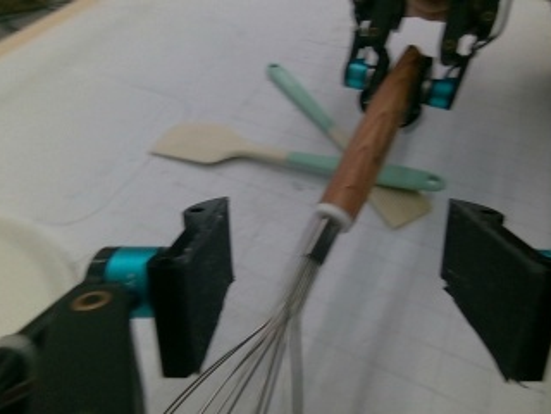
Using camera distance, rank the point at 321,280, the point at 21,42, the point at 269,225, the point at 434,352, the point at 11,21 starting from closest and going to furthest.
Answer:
the point at 434,352 → the point at 321,280 → the point at 269,225 → the point at 21,42 → the point at 11,21

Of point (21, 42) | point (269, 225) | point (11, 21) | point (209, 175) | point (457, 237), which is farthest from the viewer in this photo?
point (11, 21)

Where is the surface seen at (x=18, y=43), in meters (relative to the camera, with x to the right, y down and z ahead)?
(-0.264, -0.168, 0.401)

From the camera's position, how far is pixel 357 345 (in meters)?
0.185

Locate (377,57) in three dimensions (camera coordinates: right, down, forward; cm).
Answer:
(5.9, -8.5, 21.0)

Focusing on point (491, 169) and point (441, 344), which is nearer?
point (441, 344)

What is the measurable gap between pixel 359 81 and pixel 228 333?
0.156 metres

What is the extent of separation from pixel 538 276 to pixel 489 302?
17 mm

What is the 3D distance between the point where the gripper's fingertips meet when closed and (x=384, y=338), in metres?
0.102

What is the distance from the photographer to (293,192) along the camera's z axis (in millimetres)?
251

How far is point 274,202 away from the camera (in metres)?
0.247

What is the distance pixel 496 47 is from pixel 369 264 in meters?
0.293

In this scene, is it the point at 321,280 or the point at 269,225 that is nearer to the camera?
the point at 321,280

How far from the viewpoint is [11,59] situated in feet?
1.257

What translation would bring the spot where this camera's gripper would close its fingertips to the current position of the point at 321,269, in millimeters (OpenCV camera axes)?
(9, 29, 101)

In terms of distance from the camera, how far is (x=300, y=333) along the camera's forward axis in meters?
0.192

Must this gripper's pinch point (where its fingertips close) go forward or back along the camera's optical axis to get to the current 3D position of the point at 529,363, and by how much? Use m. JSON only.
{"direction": "back", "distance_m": 0.042}

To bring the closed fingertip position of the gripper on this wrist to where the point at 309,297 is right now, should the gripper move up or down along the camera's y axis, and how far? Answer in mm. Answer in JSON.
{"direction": "down", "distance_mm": 42}

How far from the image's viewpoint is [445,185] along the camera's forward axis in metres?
0.225

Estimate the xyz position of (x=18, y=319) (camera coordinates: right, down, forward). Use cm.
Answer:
(-12.9, 5.7, 19.6)

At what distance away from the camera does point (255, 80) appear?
1.107 ft

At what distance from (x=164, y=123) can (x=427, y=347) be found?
248mm

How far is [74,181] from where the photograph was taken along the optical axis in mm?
270

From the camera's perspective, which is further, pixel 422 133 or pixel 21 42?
pixel 21 42

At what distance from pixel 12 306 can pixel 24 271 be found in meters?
0.020

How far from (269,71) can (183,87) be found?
77 mm

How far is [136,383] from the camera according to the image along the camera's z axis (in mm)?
54
